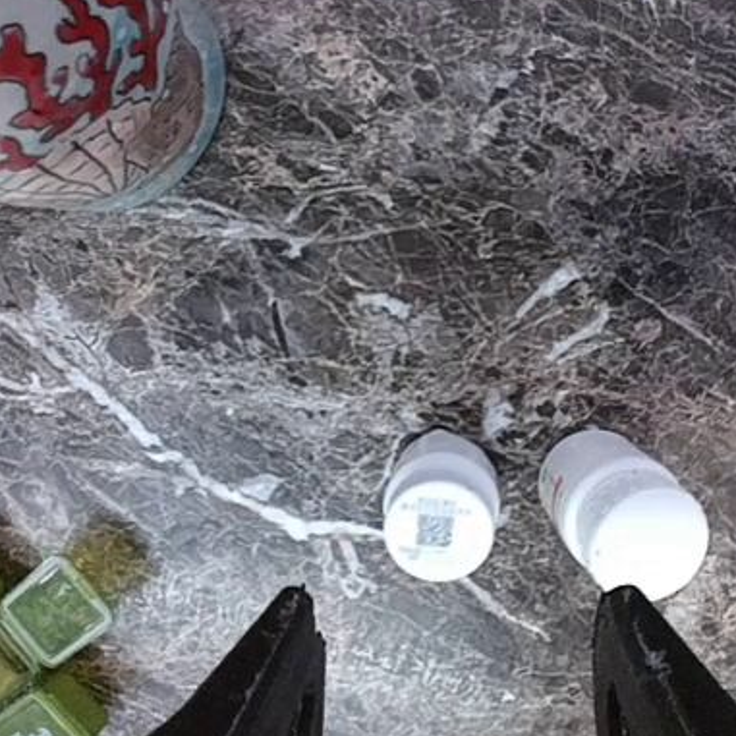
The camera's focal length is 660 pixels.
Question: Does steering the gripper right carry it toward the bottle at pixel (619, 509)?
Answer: Yes

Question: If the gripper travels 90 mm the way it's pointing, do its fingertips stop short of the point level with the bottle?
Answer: No

